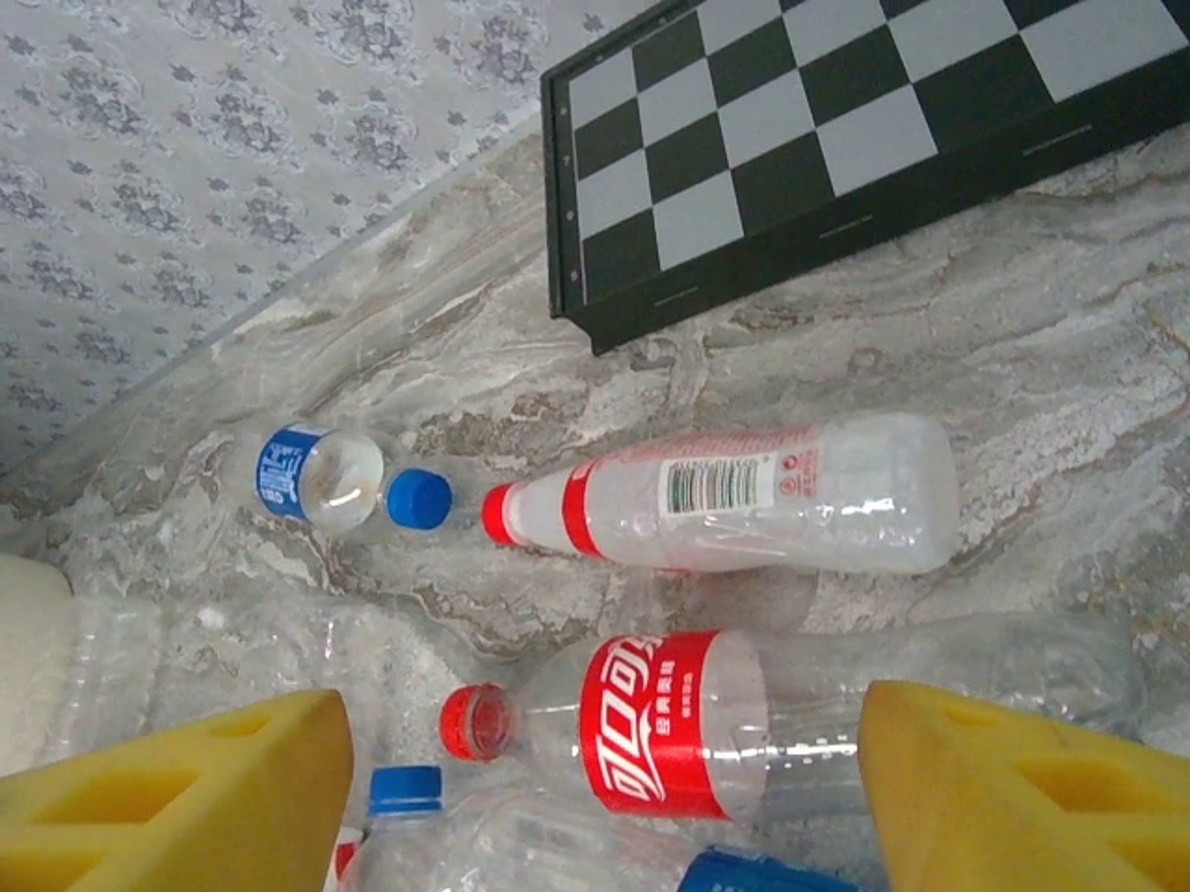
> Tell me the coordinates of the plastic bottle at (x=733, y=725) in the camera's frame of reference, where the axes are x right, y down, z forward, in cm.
4.2, 8.5, 22.2
